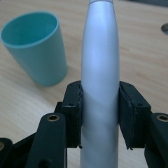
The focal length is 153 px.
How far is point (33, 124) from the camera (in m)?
0.24
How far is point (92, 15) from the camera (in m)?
0.09
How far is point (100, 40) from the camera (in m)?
0.09
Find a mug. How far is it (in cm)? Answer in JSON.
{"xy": [34, 52], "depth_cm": 20.1}
